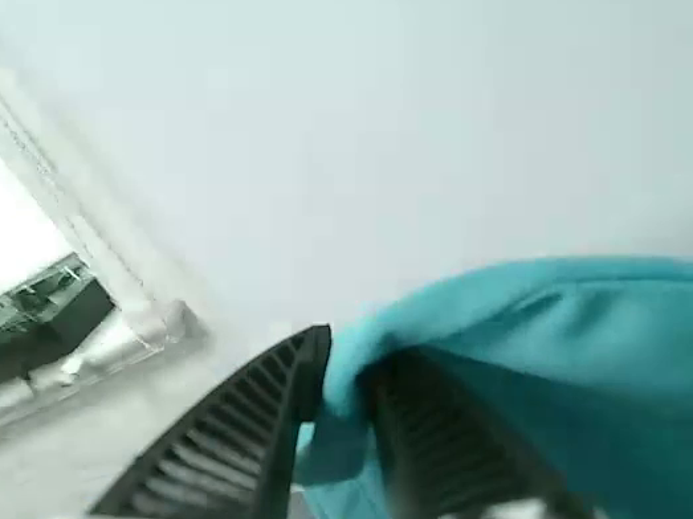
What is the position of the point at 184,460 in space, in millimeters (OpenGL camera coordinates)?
(-24, -30, -92)

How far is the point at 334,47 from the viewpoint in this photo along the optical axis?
1.607ft

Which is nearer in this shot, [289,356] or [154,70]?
[289,356]

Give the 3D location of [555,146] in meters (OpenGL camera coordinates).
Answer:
(0.182, 0.098, -0.509)

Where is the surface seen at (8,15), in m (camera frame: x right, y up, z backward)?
(-0.272, 0.197, -0.489)

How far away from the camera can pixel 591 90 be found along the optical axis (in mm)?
488

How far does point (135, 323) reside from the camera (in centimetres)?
61.0

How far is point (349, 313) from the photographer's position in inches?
23.75

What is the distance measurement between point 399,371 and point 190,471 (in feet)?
0.152

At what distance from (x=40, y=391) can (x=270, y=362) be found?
0.740 meters

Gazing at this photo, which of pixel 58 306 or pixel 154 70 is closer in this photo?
pixel 154 70

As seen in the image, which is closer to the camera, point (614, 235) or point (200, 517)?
point (200, 517)

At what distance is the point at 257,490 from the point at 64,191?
517 millimetres

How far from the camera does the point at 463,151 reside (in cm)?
51.6

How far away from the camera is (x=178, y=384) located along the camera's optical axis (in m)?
0.707

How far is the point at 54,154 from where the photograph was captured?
0.539 meters

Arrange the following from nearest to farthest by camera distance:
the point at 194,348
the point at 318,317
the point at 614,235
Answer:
1. the point at 614,235
2. the point at 318,317
3. the point at 194,348

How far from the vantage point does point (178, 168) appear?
540 mm

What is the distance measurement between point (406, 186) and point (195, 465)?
1.508 feet

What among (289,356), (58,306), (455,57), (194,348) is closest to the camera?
(289,356)

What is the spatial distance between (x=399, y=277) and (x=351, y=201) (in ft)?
0.300

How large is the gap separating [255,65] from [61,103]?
169 mm

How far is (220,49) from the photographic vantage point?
49.5 cm
